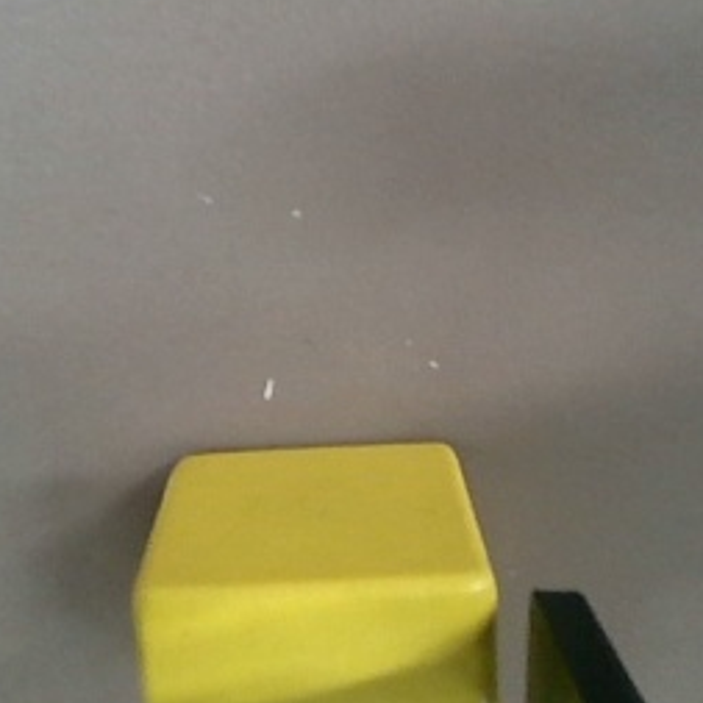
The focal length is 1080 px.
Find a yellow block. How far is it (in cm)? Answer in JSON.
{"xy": [315, 668], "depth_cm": 14.4}
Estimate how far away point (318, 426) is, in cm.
19.0
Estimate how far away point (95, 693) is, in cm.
20.1
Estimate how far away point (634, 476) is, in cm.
19.0
